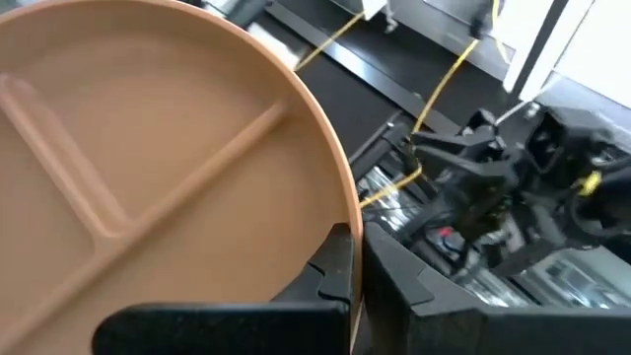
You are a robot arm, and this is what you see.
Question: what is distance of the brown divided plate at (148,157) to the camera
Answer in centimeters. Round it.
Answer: 12 cm

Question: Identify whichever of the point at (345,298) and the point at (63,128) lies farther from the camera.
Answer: The point at (63,128)

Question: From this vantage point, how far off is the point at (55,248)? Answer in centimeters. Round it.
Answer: 12 cm

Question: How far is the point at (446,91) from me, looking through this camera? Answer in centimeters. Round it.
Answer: 346 cm

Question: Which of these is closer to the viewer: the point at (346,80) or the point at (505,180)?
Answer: The point at (505,180)

